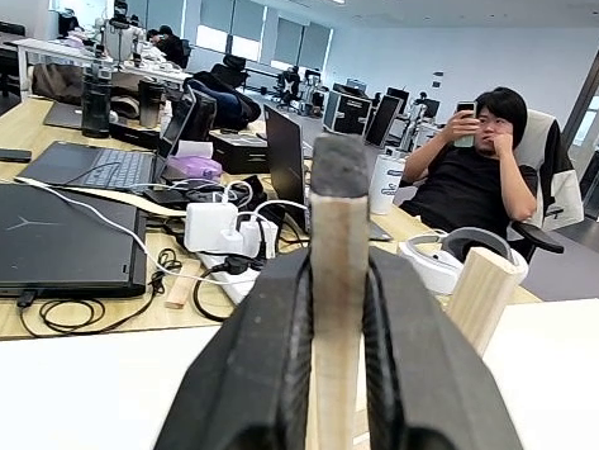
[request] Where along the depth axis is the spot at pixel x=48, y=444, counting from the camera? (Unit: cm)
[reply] 34 cm.
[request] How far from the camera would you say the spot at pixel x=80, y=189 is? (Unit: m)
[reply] 0.82 m.
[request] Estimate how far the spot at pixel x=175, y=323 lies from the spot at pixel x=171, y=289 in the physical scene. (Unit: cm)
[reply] 7 cm.
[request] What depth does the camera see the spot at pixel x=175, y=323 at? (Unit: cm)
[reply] 52 cm.
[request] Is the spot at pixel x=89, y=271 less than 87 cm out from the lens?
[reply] Yes.
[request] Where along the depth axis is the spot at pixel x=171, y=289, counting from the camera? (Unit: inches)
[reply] 23 in.
